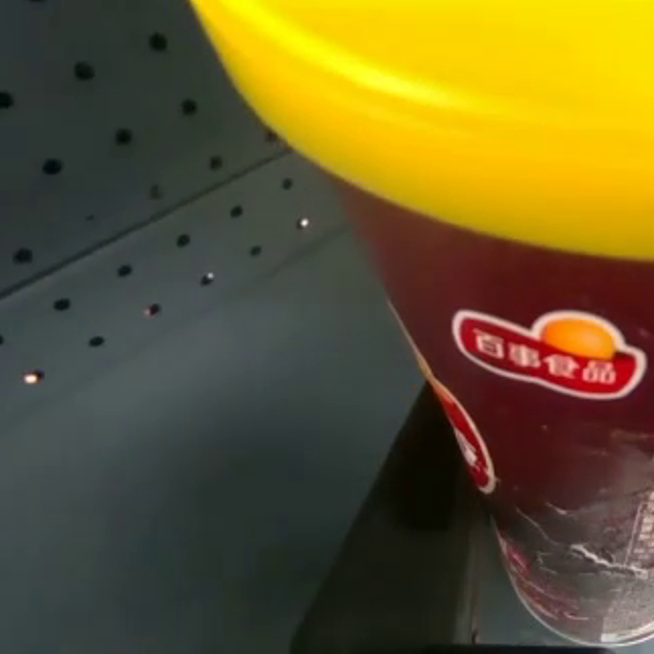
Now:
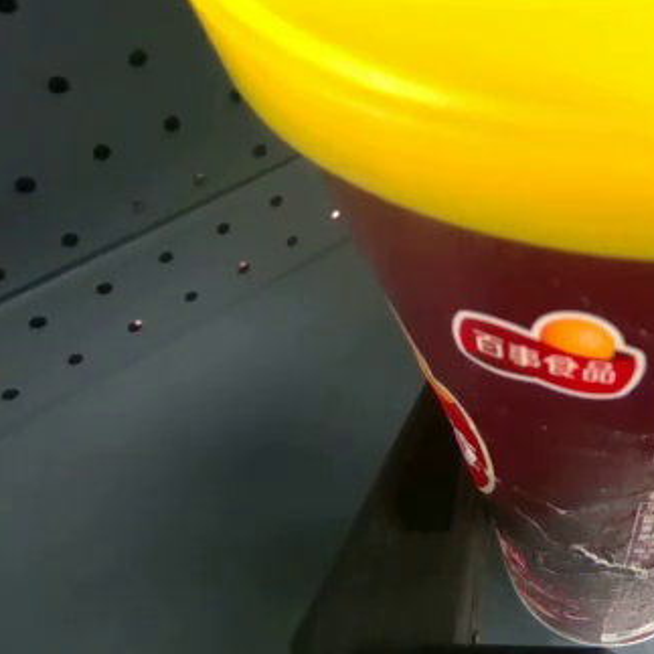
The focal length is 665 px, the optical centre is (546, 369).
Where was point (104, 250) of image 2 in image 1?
[121, 232]
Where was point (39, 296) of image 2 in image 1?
[61, 279]
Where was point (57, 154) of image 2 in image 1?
[80, 141]
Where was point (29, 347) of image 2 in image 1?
[44, 332]
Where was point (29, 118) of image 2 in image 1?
[55, 106]
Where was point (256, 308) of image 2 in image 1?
[263, 291]
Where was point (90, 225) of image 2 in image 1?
[110, 209]
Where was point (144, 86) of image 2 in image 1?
[162, 77]
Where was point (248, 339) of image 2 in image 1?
[255, 320]
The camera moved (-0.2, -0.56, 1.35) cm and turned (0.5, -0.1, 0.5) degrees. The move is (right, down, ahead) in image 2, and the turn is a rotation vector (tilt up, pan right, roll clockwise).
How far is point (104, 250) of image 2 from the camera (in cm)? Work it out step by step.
Match in image 1: (121, 232)
Lens distortion: small
Corrected for the turn = (121, 232) rotated by (-0.5, 0.1, -0.5) degrees = (122, 242)
Shift in x = 122 - 104 = 18 px
Pixels from centre = 122 - 546 = -424 px
Depth = (focal length * move right - pixels from centre * move ahead) / shift = (665 * (-0.2) - (-424) * 1.35) / 18 = (-133 - (-572.4)) / 18 = 439.4 / 18 = 24.4 cm
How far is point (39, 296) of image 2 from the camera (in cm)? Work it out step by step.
Match in image 1: (61, 279)
Lens distortion: too large to triangulate
Depth: about 22.9 cm
